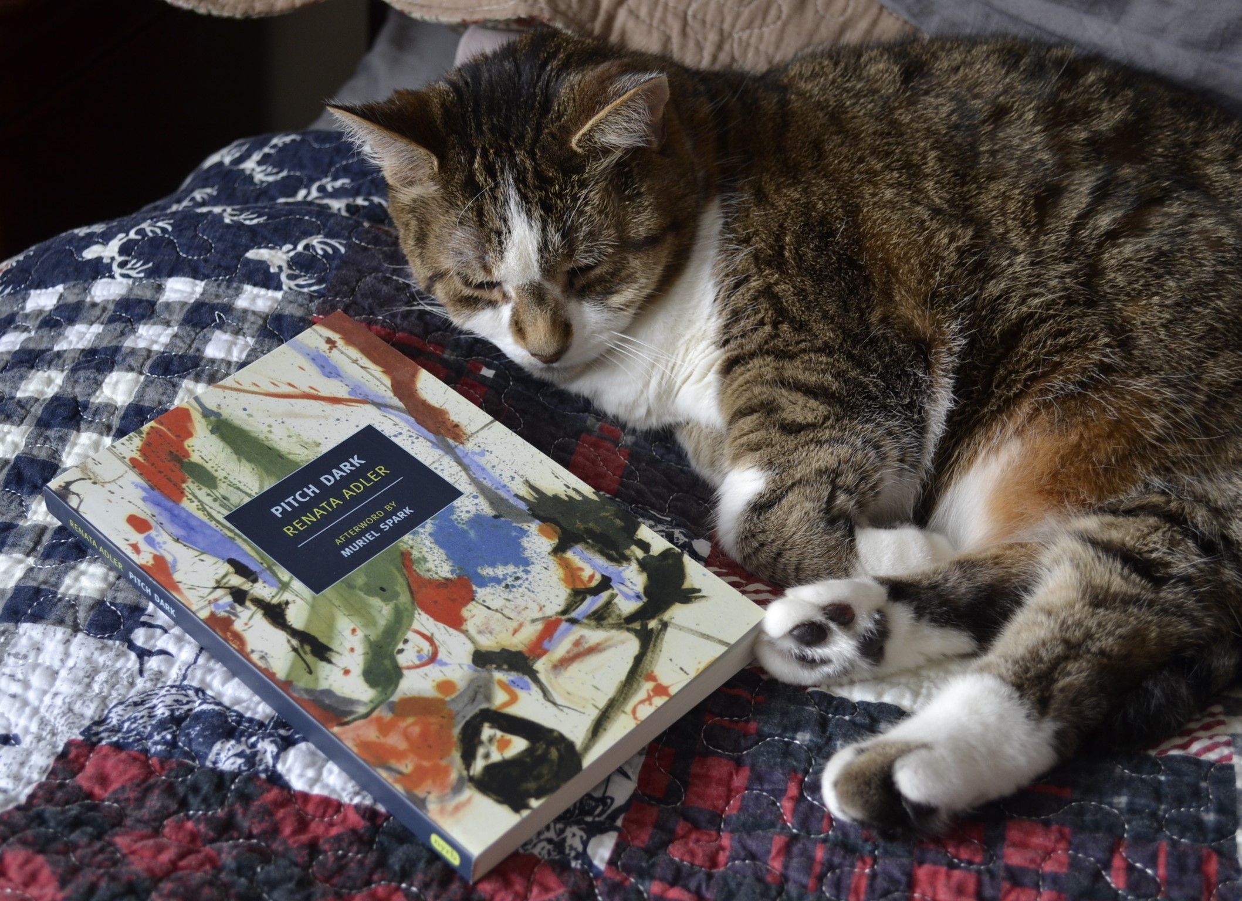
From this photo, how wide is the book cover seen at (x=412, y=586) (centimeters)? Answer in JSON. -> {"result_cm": 11.8}
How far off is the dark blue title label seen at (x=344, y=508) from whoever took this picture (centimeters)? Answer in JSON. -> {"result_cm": 47.7}
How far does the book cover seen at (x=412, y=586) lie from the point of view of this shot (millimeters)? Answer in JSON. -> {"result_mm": 458}
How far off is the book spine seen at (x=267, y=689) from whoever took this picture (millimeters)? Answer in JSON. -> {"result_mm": 434}
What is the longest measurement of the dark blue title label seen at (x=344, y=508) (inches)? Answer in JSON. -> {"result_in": 2.5}
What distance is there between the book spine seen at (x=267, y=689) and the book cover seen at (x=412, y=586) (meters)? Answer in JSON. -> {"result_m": 0.055}
